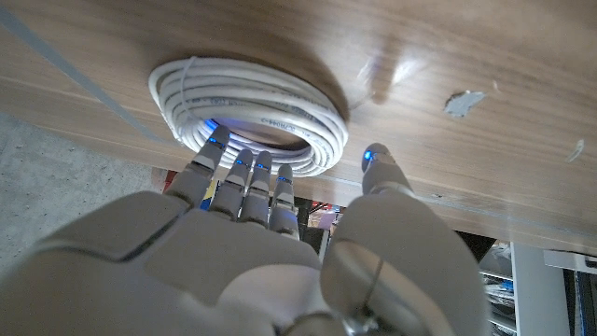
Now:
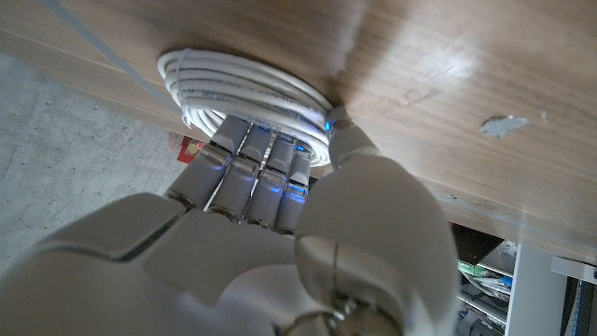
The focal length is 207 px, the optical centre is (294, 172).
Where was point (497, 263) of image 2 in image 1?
[495, 268]
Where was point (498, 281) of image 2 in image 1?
[500, 286]
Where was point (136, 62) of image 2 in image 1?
[112, 87]
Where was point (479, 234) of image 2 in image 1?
[472, 236]
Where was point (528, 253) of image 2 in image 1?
[521, 250]
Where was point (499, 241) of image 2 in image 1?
[491, 241]
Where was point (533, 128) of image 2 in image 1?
[489, 101]
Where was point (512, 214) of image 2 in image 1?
[495, 205]
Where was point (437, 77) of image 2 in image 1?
[395, 59]
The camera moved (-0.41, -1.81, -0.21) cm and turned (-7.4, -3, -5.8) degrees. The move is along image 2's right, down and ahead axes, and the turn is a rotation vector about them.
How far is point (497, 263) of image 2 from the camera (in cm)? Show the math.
Match in image 1: (495, 268)
Lens distortion: small, but non-square pixels can throw off triangulation
Estimated depth ≈ 167.0 cm
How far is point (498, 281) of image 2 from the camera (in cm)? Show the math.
Match in image 1: (500, 286)
Lens distortion: small, but non-square pixels can throw off triangulation
Estimated depth ≈ 160.8 cm
